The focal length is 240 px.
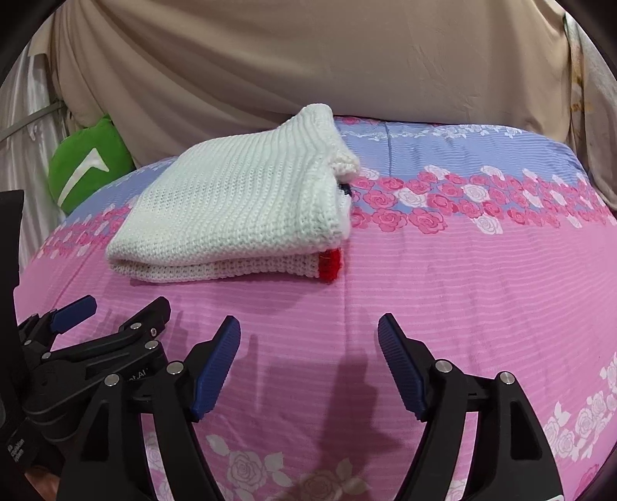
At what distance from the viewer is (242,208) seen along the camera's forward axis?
16.2cm

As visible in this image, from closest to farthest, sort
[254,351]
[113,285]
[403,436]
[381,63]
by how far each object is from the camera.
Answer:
[403,436] → [254,351] → [113,285] → [381,63]

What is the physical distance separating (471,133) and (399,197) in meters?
0.277

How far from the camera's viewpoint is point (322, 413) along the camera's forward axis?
0.114 meters

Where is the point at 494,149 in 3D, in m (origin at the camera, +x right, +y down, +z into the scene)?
(0.319, -0.190, 0.288)

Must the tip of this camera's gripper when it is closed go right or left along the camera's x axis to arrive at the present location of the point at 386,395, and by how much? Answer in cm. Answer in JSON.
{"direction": "right", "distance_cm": 4.2}

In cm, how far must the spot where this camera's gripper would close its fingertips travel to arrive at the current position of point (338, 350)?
2.8

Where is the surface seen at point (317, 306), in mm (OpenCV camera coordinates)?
(5, 33, 164)

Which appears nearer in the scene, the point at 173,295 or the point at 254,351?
the point at 254,351

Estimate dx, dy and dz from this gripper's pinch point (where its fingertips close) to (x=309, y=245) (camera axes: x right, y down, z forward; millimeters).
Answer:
(-2, -44, 12)

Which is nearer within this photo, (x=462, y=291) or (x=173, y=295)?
(x=462, y=291)

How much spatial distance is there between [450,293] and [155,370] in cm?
19.2

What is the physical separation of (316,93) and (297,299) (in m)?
0.422

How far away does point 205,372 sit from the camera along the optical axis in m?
0.075

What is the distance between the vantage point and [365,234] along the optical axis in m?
0.207

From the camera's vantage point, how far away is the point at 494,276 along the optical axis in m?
0.156

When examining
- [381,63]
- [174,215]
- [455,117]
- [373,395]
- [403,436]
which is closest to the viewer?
[403,436]

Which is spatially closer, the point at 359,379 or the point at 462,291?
the point at 359,379

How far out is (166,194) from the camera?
194mm

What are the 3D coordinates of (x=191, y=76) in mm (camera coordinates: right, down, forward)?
(-267, -409, 365)

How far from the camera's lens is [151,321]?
11.7 centimetres

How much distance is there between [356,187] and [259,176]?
0.125 m

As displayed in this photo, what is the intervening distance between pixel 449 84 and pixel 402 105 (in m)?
0.119

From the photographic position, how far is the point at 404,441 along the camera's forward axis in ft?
0.304

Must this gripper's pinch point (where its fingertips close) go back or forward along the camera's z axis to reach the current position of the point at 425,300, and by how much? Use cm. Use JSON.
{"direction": "forward", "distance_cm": 2.4}

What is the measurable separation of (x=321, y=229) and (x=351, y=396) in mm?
98

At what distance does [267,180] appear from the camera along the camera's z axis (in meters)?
0.174
